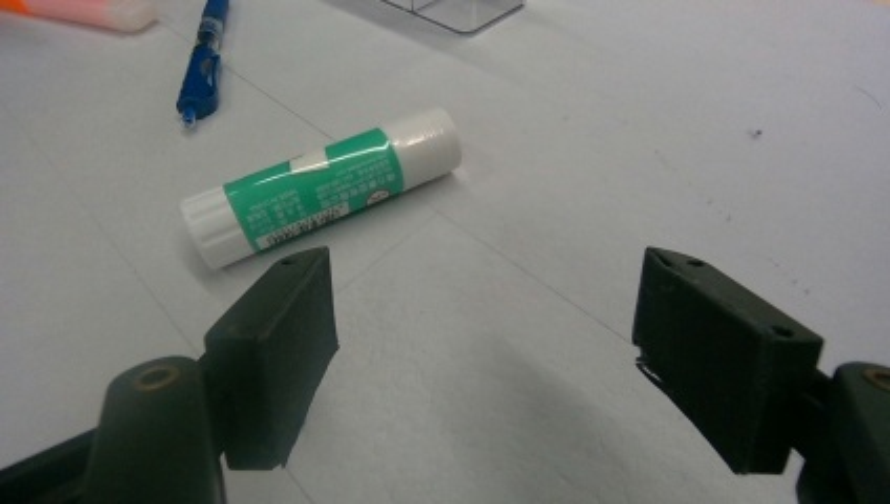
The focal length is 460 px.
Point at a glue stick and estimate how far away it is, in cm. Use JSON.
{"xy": [250, 215], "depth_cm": 14.6}
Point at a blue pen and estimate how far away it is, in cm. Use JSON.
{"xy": [198, 93], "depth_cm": 21.0}
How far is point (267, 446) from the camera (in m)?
0.069
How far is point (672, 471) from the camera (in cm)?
11.7
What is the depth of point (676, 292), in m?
0.083
